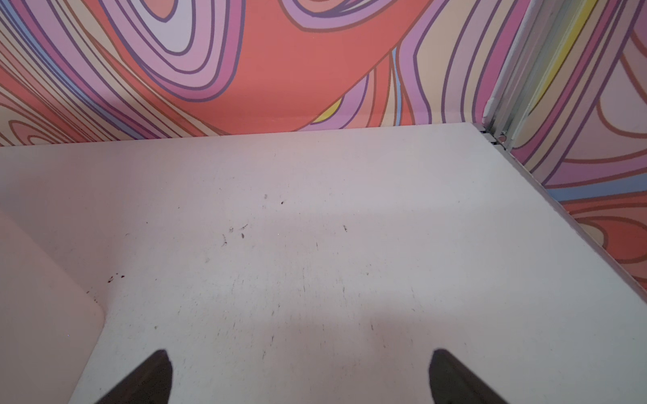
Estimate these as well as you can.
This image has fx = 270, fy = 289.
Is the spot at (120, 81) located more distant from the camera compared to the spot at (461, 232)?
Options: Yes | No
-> Yes
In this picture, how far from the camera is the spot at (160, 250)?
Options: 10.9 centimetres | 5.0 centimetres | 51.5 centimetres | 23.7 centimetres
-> 23.7 centimetres
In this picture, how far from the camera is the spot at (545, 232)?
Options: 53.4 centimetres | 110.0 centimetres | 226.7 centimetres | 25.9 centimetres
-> 25.9 centimetres
